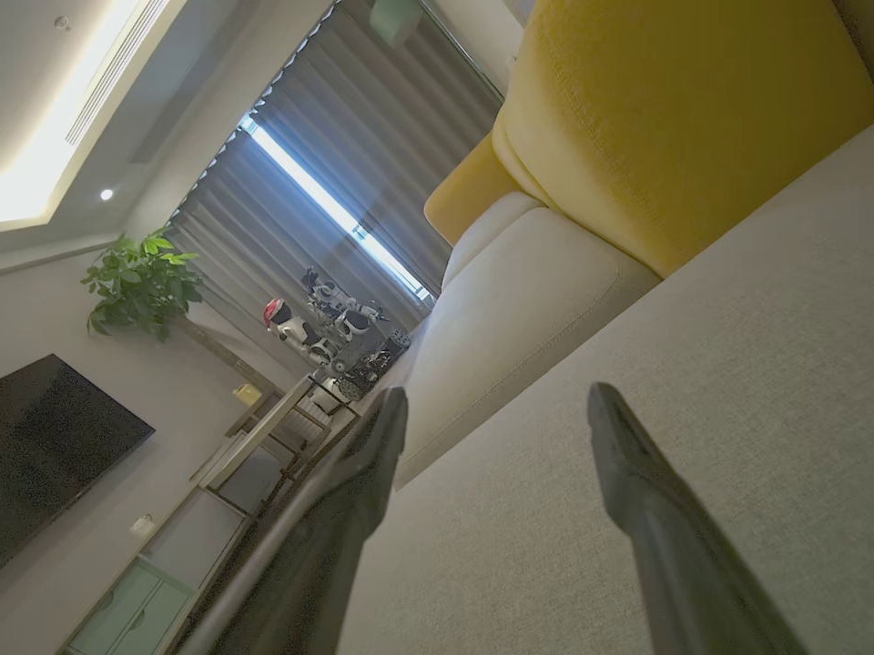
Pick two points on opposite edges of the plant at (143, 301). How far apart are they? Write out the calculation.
Physical size ≈ 65.3 cm
Opposite edges: (136, 243), (148, 333)
Apparent size = √((148 − 136)² + (333 − 243)²) = 91 px
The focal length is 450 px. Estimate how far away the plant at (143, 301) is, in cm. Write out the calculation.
Distance = focal length × physical size ÷ apparent size = 450 × 65.3 ÷ 91 = 322.9 cm
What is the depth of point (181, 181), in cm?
362.8
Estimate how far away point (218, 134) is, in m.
3.50
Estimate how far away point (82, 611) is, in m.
1.74
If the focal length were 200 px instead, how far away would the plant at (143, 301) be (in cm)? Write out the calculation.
Distance = focal length × physical size ÷ apparent size = 200 × 65.3 ÷ 91 = 143.5 cm
